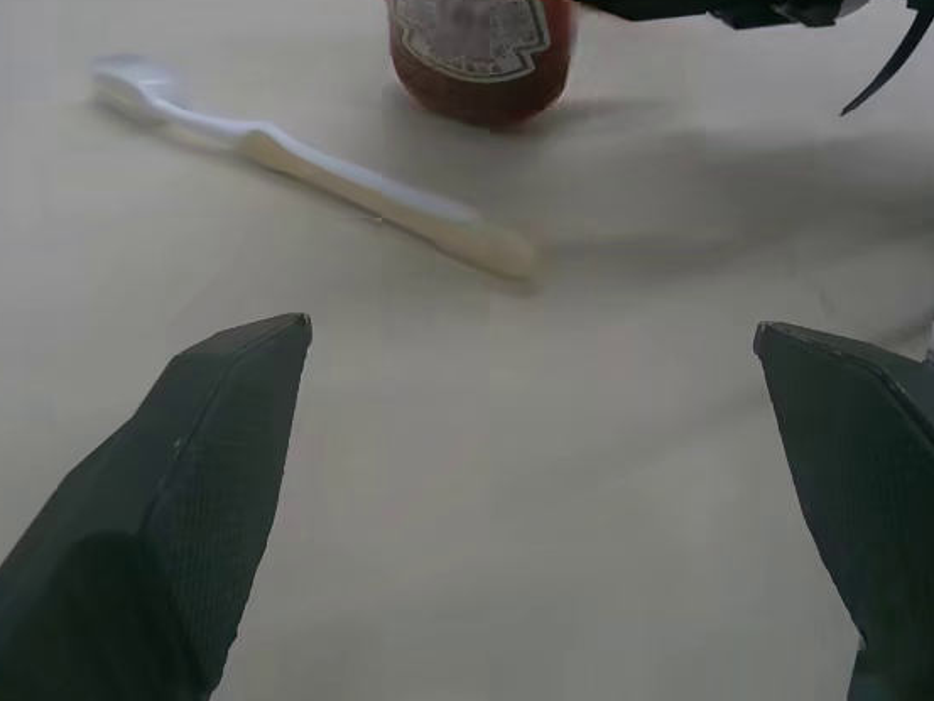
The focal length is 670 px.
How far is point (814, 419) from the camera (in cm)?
8.7
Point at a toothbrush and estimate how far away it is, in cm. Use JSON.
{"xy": [130, 83], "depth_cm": 23.8}
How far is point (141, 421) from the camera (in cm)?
6.5
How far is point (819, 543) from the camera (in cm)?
8.4
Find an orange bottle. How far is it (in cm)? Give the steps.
Pixel: (480, 41)
Opposite edges: (389, 10), (570, 10)
Size in pixels = 570 - 389 = 181 px
Actual size ~ 6.1 cm
Depth = focal length * actual size / size in pixels = 670 * 6.1 / 181 = 22.6 cm
